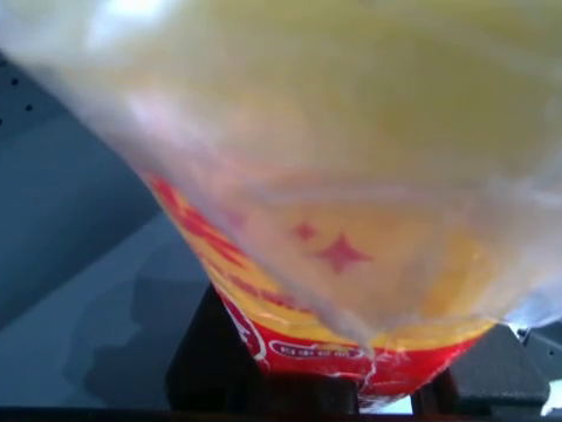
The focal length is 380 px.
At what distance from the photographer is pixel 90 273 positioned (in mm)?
183

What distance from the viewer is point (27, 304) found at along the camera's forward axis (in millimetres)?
154

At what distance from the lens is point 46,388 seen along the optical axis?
0.175 meters

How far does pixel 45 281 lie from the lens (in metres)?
0.157

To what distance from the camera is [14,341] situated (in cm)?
15.4

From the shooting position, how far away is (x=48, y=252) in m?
0.155

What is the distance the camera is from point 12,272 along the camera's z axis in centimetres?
14.5

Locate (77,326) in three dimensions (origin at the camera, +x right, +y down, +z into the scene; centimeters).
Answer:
(-9.3, 5.3, 17.9)

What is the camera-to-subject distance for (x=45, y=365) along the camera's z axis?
0.558 ft

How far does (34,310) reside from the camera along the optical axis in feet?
0.518
